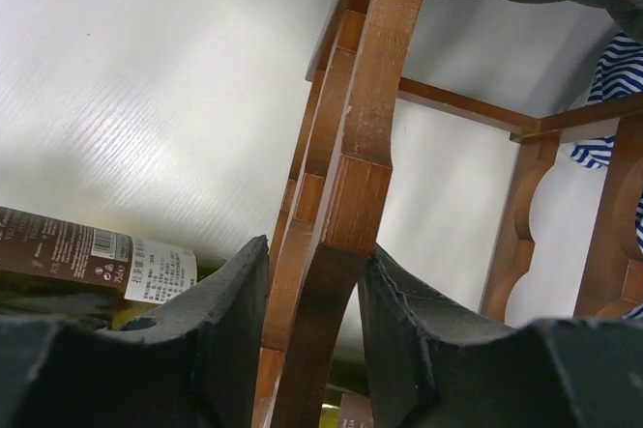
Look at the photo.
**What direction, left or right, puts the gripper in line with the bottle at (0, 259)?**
left

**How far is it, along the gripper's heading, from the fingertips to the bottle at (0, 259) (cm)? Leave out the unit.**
3.9

